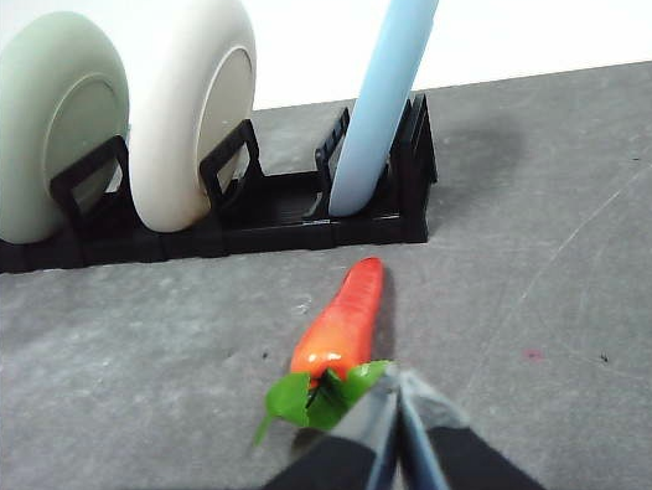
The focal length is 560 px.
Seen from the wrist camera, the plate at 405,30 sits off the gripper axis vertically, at 8.8 centimetres up.
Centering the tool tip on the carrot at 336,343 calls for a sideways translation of 3.3 centimetres to the left.
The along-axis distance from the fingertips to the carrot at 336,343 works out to 14.2 centimetres.
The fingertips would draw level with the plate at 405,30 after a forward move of 24.7 centimetres.
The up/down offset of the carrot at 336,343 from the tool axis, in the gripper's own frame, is 6.5 centimetres down.
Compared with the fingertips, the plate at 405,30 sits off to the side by 0.4 centimetres to the right.
